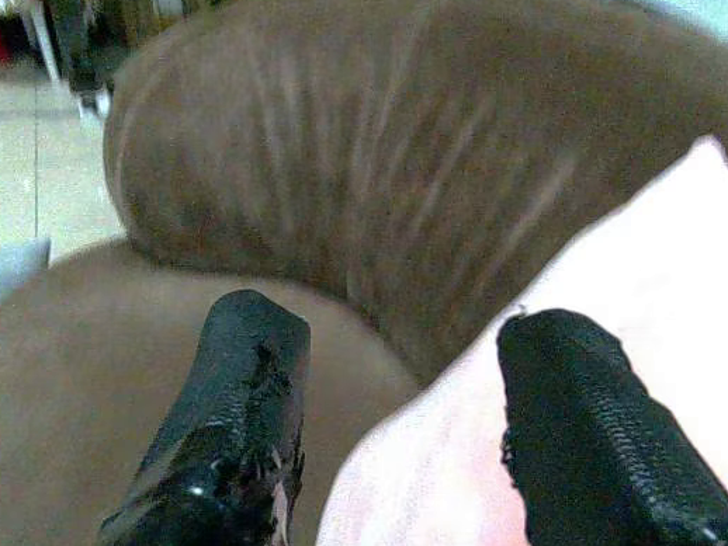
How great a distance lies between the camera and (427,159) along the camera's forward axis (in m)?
0.564

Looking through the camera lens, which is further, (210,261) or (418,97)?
(210,261)

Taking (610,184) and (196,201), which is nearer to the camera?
(610,184)

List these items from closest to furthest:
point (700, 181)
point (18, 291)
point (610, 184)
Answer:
point (700, 181)
point (610, 184)
point (18, 291)

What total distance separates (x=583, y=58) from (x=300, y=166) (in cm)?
30.2

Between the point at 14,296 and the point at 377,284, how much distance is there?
418 millimetres

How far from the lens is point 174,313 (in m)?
0.640

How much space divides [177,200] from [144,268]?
0.110 metres

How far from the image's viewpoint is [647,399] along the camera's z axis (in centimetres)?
7.4

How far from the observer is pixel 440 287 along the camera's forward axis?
562 mm

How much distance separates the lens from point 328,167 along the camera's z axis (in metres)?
0.624

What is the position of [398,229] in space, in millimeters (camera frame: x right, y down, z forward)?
(36, -45, 594)

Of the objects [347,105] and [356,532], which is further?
[347,105]

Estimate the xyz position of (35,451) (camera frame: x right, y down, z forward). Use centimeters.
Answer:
(-28.2, 15.4, 48.7)

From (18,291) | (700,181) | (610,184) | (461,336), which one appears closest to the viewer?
(700,181)

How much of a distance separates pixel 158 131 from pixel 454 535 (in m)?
0.522

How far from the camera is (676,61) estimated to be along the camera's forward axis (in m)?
0.455

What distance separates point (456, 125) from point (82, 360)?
43.2 cm

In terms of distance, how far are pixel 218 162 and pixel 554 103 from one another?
35.4 centimetres

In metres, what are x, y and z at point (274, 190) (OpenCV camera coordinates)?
(-0.101, -0.093, 0.646)

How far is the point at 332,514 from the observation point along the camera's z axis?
419 mm

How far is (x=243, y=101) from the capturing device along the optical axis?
0.608 m

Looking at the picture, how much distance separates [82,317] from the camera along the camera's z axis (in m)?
0.612
